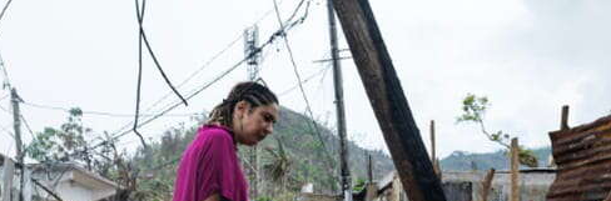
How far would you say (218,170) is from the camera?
326 cm

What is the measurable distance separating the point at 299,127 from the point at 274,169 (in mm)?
40807

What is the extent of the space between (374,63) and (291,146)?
66.2m

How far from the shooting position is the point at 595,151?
579cm

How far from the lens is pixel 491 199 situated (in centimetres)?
2289

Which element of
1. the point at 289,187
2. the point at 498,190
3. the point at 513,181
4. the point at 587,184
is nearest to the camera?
the point at 587,184

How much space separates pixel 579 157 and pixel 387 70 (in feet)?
9.93

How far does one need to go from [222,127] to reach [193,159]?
0.58 feet

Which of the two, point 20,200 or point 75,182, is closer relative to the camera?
point 20,200

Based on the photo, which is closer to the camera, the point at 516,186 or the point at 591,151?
the point at 591,151

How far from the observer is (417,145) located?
11.1ft

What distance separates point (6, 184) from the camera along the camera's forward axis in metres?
17.4

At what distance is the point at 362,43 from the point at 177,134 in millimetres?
61416

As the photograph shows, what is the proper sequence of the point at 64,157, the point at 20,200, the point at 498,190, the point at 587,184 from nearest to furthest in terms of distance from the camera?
the point at 587,184, the point at 20,200, the point at 498,190, the point at 64,157

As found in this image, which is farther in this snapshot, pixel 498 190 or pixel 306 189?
pixel 306 189

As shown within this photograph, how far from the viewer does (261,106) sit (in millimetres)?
3394

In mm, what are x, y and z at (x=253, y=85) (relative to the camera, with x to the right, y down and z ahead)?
(-198, -57, 3424)

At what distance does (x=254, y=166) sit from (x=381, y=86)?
4519 cm

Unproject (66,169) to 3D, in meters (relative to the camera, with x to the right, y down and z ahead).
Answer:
(-6.48, 1.88, 24.01)

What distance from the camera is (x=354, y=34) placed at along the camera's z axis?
3469mm

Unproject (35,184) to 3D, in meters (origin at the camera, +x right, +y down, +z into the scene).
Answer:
(-6.41, 2.00, 20.94)

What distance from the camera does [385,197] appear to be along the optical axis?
2581cm

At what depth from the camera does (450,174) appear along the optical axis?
76.1 ft
